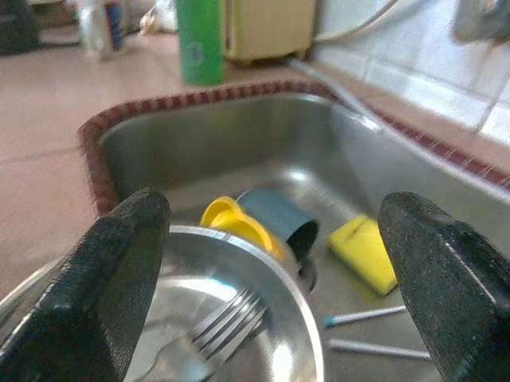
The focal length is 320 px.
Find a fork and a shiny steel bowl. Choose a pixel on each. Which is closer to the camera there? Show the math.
Fork: pixel (195, 354), depth ~ 15.2 cm
Shiny steel bowl: pixel (208, 264), depth ~ 17.9 cm
Comparison: 15.2 < 17.9
Closer to the camera: fork
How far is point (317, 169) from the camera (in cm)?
49.6
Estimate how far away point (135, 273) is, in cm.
7.2
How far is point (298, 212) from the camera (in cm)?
37.0
